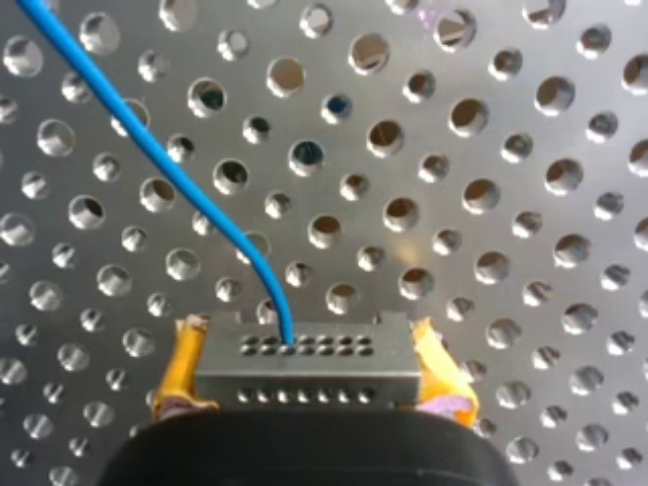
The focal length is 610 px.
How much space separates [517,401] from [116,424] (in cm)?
12.0

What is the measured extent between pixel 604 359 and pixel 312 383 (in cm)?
10.3

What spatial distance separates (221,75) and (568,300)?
0.108m

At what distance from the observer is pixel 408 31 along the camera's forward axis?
0.472 ft

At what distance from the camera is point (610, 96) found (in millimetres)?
149

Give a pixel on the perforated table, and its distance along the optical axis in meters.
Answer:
(519,203), 0.158 meters

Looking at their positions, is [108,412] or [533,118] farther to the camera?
[108,412]

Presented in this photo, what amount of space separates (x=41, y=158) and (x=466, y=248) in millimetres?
112

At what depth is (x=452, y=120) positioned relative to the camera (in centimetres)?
15.8

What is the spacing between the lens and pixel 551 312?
16.9 centimetres

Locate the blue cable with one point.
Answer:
[156, 152]

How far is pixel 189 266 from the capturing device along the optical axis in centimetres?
16.8

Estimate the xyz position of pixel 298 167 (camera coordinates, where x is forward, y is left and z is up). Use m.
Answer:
(0.157, 0.007, 0.020)

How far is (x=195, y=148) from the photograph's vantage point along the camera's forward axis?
153 millimetres

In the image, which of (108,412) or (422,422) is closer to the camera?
(422,422)

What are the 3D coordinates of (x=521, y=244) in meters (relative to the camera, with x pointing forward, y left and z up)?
(0.162, -0.051, 0.000)

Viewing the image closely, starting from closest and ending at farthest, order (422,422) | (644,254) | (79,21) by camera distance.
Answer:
(422,422) → (79,21) → (644,254)

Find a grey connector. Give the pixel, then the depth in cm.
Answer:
(308, 375), 10.9 cm

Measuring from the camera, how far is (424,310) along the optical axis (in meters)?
0.169

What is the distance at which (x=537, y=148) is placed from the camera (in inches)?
6.04
